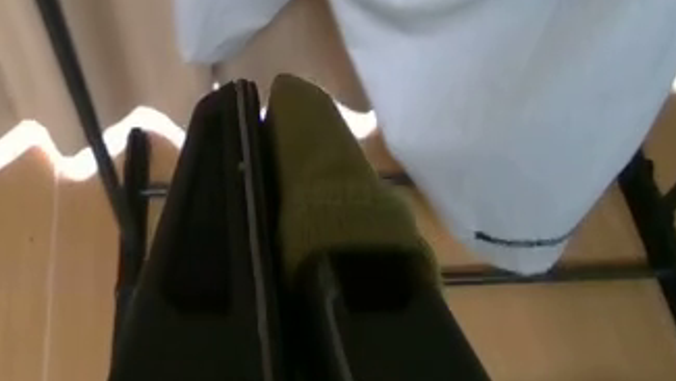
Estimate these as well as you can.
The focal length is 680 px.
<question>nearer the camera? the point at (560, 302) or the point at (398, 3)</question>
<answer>point at (398, 3)</answer>
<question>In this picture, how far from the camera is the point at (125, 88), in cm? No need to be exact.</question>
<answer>96</answer>
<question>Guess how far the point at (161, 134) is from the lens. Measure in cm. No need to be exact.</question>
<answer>107</answer>
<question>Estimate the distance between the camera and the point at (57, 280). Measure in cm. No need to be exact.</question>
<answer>95</answer>
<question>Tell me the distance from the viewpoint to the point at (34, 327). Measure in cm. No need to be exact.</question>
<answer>92</answer>
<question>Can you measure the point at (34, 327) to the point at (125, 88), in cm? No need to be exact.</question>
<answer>37</answer>
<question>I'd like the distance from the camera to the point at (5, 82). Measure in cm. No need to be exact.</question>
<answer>94</answer>
